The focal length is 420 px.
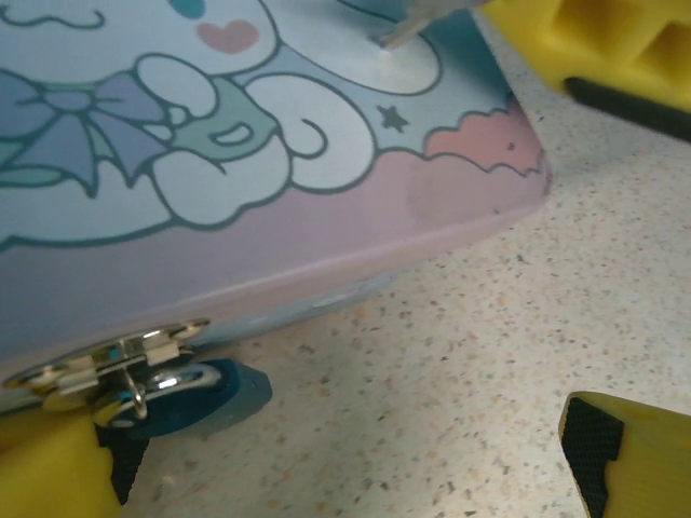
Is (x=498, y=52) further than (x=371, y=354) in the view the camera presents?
Yes

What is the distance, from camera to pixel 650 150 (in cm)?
28.8

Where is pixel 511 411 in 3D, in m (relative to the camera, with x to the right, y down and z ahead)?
(0.061, 0.056, 0.153)

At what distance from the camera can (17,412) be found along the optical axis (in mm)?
77

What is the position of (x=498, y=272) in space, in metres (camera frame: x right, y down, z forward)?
(0.065, 0.006, 0.177)

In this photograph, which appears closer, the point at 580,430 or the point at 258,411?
the point at 580,430

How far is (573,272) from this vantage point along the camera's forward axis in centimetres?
20.0

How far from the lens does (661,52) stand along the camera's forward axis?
2.42 inches

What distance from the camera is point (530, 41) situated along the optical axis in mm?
65

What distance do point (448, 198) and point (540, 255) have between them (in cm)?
14.7

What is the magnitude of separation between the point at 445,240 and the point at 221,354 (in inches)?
3.00

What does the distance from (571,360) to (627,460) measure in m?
0.115

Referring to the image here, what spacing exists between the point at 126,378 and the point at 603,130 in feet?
0.991

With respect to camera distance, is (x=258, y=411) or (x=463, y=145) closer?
(x=463, y=145)

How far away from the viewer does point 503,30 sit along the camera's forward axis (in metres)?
0.066

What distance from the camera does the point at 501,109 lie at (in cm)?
7.9

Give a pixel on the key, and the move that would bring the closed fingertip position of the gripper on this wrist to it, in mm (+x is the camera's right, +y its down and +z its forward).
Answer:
[410,24], offset (10, -74, -23)

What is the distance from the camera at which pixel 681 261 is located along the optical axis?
24.9 centimetres
